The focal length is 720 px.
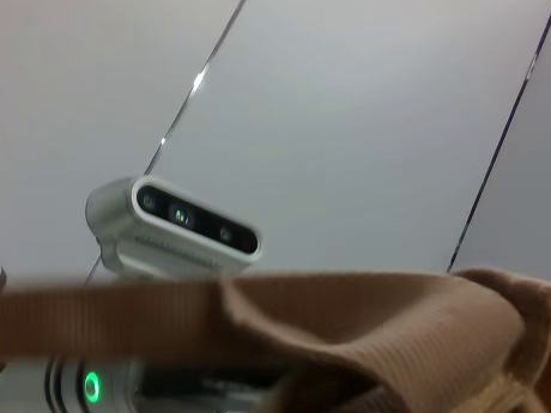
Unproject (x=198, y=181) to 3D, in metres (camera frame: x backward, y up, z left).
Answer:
(-0.856, 0.030, 0.091)

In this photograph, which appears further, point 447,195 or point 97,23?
point 447,195

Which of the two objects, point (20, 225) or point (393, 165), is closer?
point (20, 225)

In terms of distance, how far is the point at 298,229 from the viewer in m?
0.901

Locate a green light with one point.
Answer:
(86, 390)

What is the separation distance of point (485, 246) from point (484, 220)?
0.045 m

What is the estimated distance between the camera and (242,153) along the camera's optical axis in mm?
880

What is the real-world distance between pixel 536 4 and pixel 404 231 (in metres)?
0.409

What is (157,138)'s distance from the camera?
841 millimetres

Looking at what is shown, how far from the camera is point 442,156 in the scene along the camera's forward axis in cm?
99.0

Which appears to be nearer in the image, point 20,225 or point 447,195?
point 20,225

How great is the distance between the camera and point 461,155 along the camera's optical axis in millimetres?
1002

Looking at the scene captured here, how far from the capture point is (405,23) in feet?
3.246

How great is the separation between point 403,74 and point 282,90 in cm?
18.0

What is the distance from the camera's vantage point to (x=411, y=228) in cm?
96.3

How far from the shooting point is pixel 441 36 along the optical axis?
39.78 inches

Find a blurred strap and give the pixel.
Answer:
[46,316]

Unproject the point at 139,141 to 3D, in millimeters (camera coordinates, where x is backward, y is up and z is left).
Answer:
(-833, 74, 156)

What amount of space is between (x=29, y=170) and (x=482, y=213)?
1.905 feet
